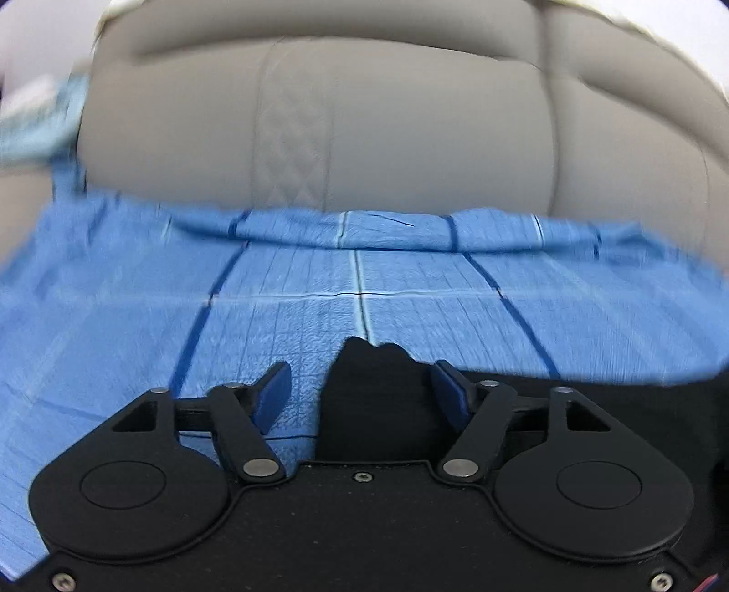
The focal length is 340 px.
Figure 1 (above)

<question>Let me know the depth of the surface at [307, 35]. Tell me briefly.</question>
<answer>I'd say 33.9 cm.</answer>
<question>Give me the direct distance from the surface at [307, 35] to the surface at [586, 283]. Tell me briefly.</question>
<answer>Looks like 43.0 cm.</answer>
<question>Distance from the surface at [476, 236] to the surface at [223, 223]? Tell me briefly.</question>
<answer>That's roughly 25.5 cm.</answer>
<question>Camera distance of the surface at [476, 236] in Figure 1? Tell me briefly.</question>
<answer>Depth: 31.8 cm.</answer>
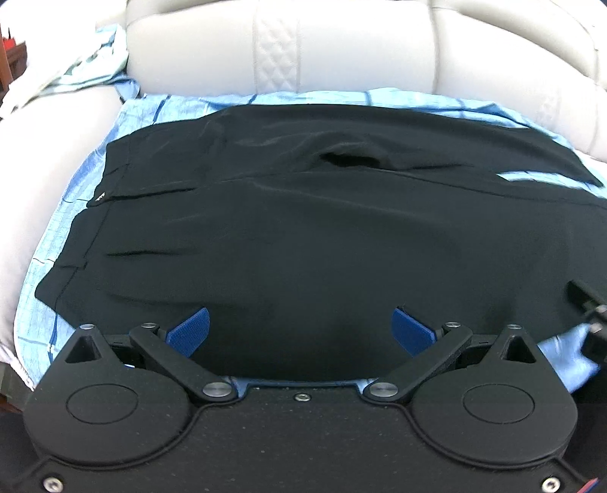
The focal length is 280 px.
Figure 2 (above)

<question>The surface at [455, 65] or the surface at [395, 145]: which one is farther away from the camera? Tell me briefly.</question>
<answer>That's the surface at [455, 65].</answer>
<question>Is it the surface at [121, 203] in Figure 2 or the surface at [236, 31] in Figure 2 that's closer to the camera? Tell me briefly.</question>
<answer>The surface at [121, 203] in Figure 2, it seems.</answer>
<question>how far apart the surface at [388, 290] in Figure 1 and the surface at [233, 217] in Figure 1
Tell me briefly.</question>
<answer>approx 19.3 cm</answer>
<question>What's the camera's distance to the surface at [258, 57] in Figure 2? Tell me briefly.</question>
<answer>46.5 cm.</answer>
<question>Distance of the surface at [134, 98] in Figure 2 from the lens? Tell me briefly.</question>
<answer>Roughly 47.5 cm from the viewpoint.</answer>
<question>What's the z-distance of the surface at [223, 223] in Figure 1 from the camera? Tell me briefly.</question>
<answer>That's 32.1 cm.</answer>
